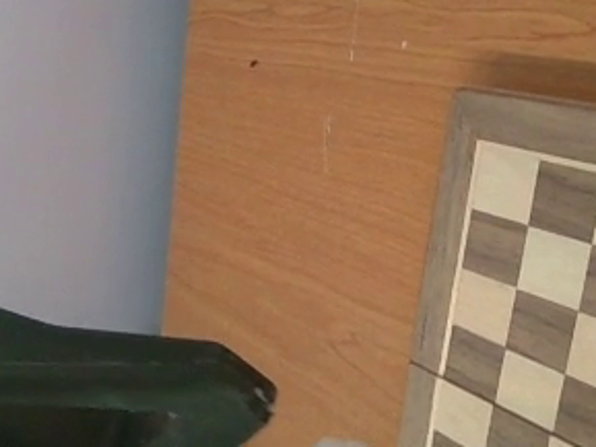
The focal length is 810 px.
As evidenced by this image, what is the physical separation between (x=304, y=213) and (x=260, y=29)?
127 mm

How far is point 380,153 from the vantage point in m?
0.470

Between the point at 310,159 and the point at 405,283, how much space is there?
10.3 cm

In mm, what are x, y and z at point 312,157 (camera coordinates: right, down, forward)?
(8, -42, 512)

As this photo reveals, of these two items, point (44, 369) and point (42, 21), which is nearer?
point (44, 369)

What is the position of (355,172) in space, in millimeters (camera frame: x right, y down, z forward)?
(33, -31, 485)

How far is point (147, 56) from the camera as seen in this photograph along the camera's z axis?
0.649 meters

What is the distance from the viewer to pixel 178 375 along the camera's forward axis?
0.385 feet

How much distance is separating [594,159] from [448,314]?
10.8cm

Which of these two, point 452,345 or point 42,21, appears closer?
point 452,345

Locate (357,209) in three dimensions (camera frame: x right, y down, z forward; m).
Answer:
(0.034, -0.009, 0.487)

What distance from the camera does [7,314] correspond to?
0.133m

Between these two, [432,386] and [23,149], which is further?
[23,149]

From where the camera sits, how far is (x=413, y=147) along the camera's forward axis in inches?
17.76

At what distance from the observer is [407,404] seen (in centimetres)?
43.8

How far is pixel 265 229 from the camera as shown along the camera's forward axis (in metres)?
0.556

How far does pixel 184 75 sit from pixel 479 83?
27.0 cm

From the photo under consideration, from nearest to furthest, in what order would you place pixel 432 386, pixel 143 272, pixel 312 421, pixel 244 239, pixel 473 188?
1. pixel 473 188
2. pixel 432 386
3. pixel 312 421
4. pixel 244 239
5. pixel 143 272

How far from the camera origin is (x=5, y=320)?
132mm

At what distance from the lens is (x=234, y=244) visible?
58.5 centimetres

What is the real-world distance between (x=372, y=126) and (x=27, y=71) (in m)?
0.277

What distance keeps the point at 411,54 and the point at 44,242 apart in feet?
1.132

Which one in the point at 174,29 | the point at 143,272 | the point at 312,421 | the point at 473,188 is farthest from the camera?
the point at 143,272
